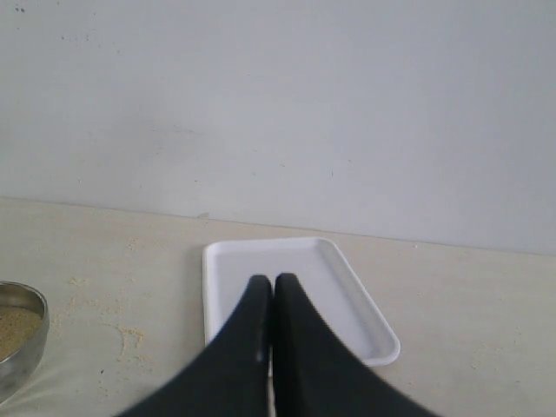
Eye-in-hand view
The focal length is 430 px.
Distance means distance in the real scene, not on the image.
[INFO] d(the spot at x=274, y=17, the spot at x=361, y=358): 43.6 cm
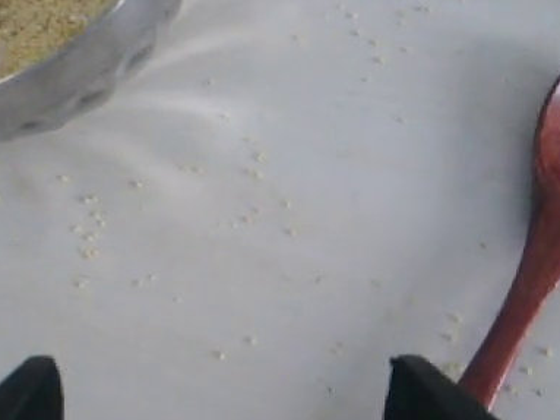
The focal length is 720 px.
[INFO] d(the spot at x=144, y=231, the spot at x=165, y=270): 1.5 cm
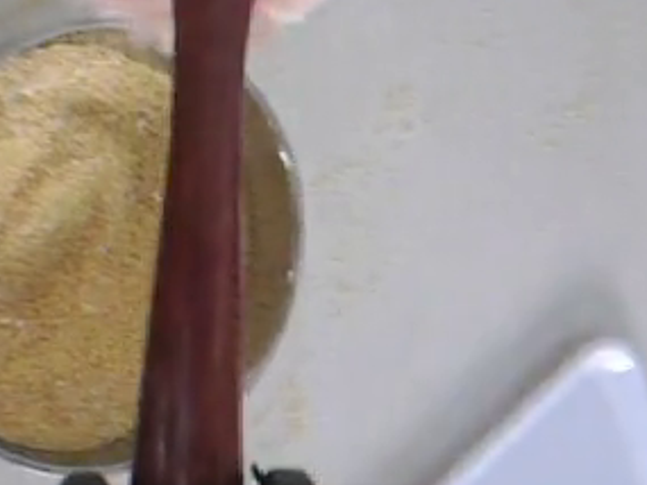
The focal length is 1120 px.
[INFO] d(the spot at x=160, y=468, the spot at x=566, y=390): 47.7 cm
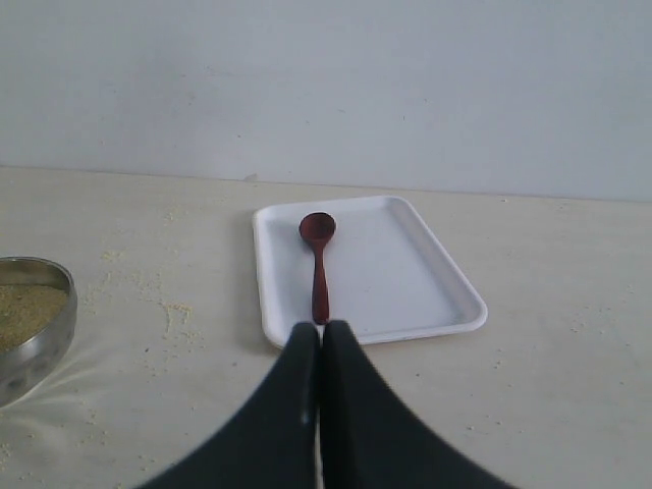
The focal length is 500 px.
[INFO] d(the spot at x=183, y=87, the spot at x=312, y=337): 62.0 cm
